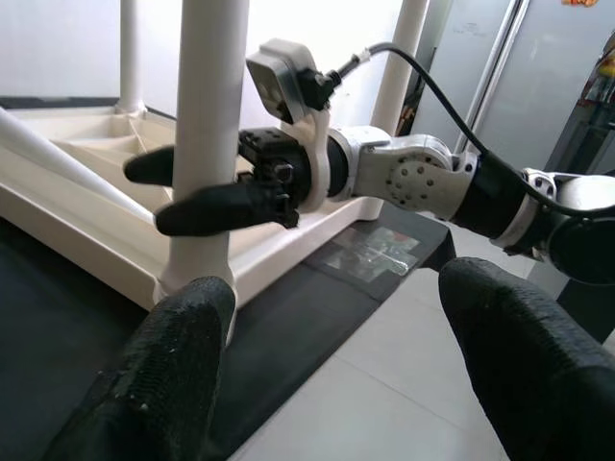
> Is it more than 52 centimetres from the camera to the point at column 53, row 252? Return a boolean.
false
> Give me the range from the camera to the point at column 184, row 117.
20.3 centimetres
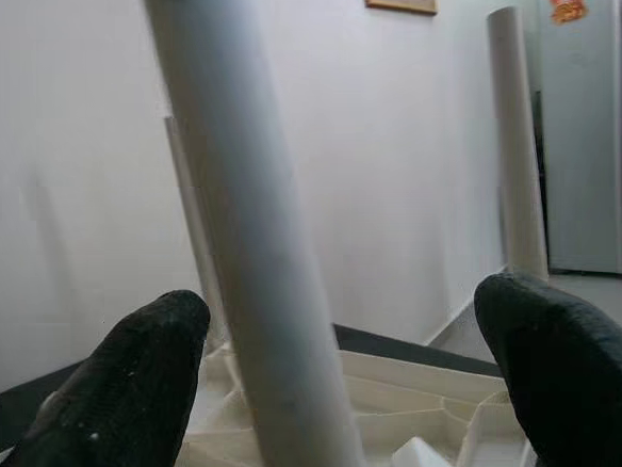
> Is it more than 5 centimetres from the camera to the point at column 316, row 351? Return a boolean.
true
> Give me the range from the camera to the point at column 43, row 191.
74.3 centimetres
